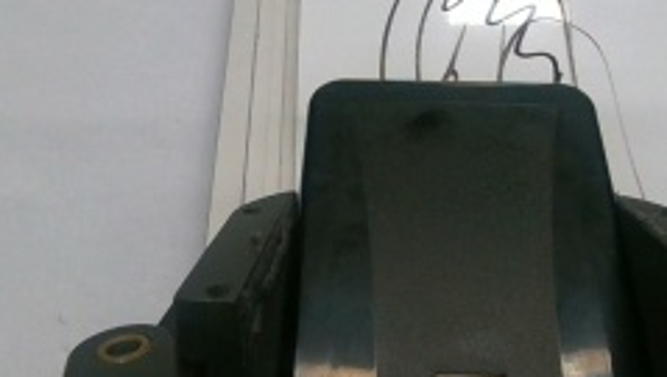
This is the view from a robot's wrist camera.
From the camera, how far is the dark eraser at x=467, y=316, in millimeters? 77 mm
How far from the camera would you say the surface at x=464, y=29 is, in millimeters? 157 mm
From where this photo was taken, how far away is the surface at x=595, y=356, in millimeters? 74 mm
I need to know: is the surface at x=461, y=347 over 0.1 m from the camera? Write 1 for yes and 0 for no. 0
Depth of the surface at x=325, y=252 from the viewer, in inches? 3.3 in
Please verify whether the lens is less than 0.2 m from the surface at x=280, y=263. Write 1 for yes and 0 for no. 1
